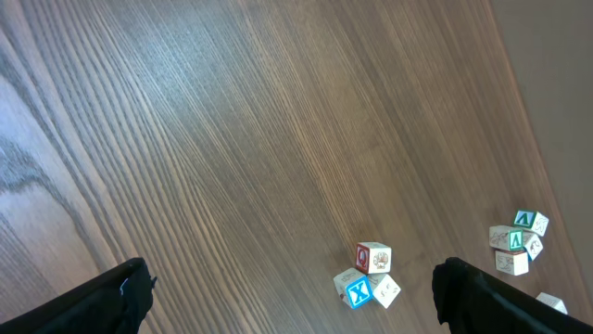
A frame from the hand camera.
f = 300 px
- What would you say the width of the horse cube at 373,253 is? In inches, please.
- About 1.5 in across.
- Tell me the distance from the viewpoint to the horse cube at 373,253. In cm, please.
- Maybe 35.0 cm.
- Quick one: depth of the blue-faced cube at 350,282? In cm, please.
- 34.1 cm from the camera.
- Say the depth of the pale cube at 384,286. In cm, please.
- The depth is 35.5 cm.
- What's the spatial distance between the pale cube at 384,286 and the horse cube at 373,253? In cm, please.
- Around 4.3 cm.
